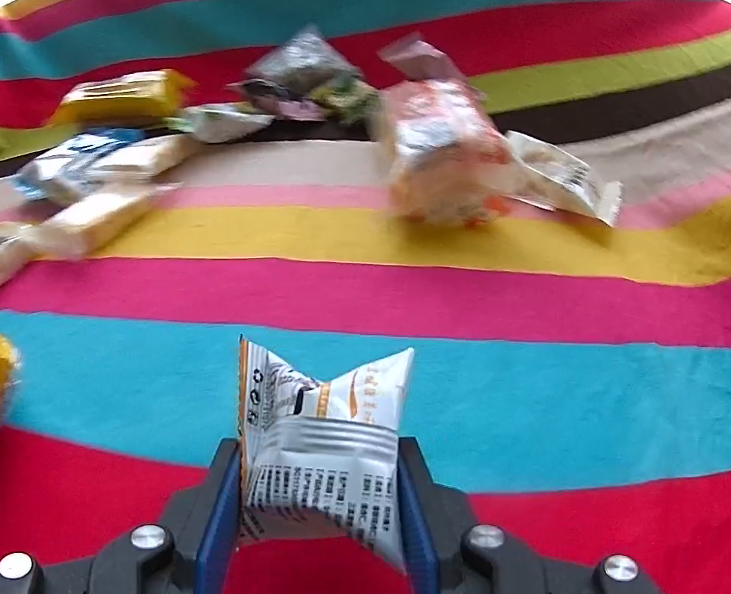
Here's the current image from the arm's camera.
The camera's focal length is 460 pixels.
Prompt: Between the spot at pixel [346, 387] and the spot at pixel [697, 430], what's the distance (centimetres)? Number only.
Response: 15.2

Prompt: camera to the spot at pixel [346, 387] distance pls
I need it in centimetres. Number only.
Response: 11.2

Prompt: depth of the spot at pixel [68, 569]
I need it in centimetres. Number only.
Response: 6.1

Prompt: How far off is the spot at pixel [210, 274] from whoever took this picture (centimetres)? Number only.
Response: 21.3

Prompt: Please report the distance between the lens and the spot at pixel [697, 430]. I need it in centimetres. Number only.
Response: 14.9

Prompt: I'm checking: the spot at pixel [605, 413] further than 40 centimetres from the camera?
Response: nope

